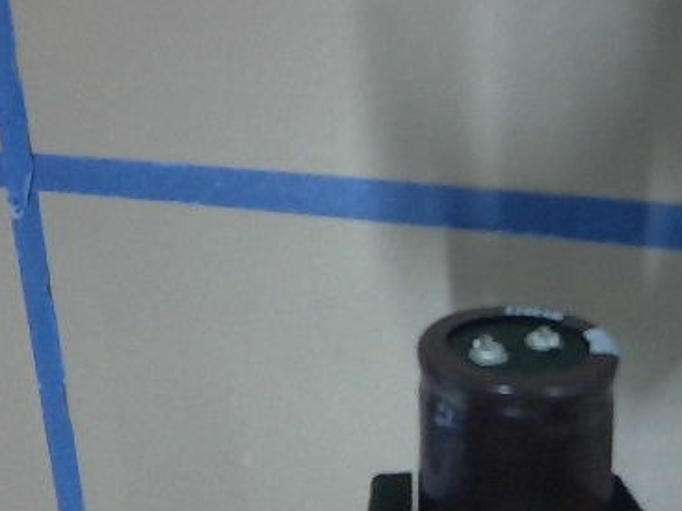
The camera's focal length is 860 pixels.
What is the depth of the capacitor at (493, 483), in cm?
14.0
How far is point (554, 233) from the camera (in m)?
0.188
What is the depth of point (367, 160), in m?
0.194
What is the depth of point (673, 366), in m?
0.189
